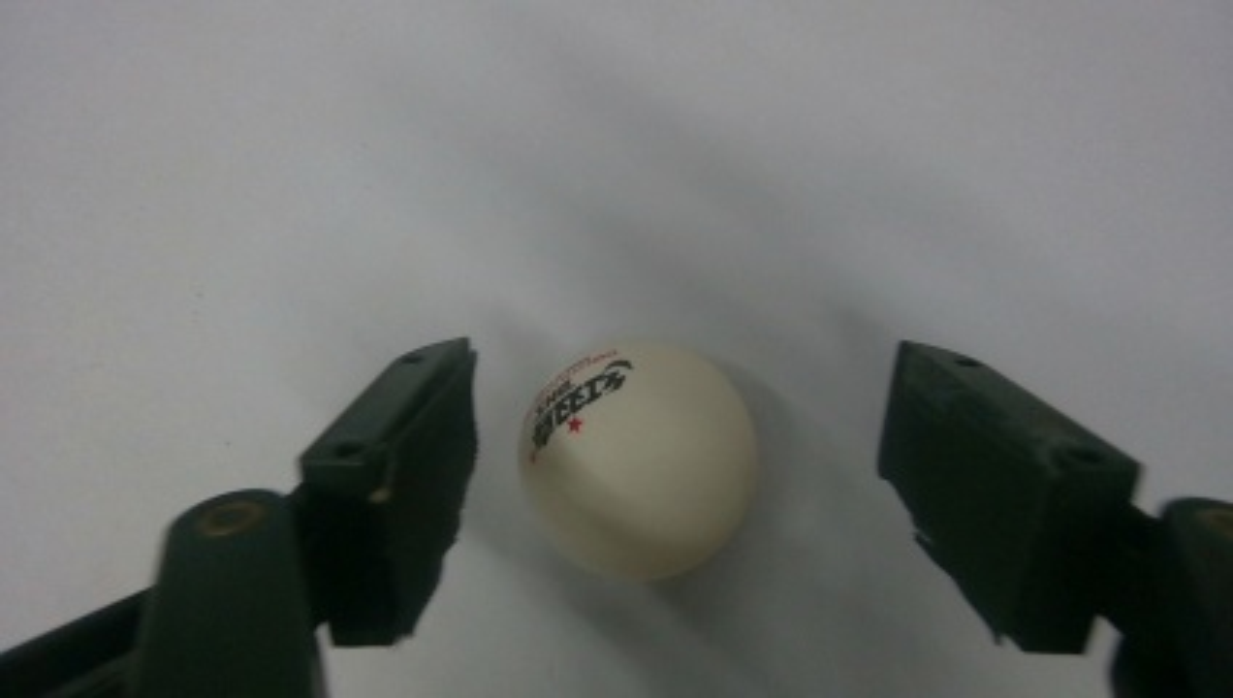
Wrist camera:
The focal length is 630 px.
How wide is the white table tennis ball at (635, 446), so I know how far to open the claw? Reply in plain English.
The physical width of the white table tennis ball at (635, 446) comes out to 36 mm.
